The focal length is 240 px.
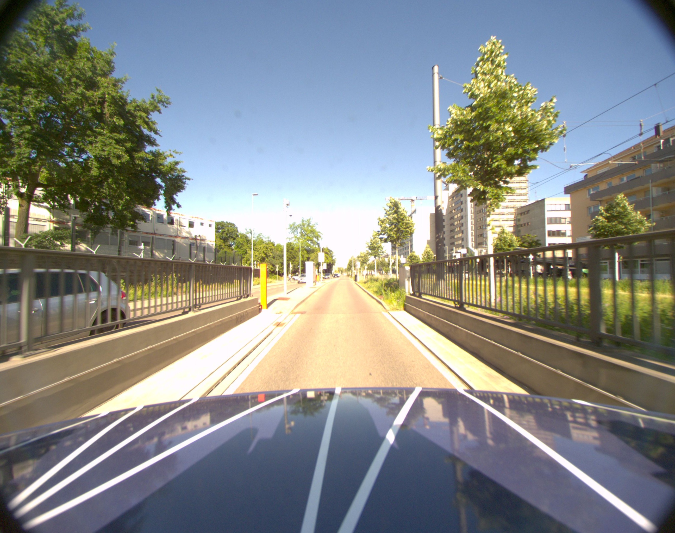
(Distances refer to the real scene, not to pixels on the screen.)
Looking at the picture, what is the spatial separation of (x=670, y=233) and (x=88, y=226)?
58646 mm

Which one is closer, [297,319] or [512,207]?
[297,319]

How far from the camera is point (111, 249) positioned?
2291 centimetres

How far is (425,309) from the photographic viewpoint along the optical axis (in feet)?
19.8

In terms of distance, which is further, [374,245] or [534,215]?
[534,215]

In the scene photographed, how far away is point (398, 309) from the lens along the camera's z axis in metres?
7.97

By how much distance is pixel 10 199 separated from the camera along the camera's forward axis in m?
15.0

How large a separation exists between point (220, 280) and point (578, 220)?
52510mm

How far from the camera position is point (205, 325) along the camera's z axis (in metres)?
4.85

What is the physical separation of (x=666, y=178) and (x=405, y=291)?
38.6 m

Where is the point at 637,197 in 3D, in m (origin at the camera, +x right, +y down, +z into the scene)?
(37.84, -9.08, 29.99)

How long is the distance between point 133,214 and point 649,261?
25677mm

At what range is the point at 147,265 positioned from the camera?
14.0m

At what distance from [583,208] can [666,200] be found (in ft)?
36.0

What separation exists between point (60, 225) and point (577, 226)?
64.2 meters

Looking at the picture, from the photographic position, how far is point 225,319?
5694 mm

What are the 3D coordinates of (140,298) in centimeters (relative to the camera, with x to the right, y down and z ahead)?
(-295, 44, 352)

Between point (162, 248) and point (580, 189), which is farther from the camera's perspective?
point (580, 189)

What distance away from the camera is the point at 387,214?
15912mm

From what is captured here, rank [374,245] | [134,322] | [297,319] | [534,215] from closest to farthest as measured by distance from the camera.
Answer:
[134,322], [297,319], [374,245], [534,215]

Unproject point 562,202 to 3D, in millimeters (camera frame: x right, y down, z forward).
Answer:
(60214, -17923, 63799)

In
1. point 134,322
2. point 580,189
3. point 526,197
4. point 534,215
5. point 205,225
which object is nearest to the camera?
point 134,322

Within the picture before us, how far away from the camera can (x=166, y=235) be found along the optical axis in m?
27.3
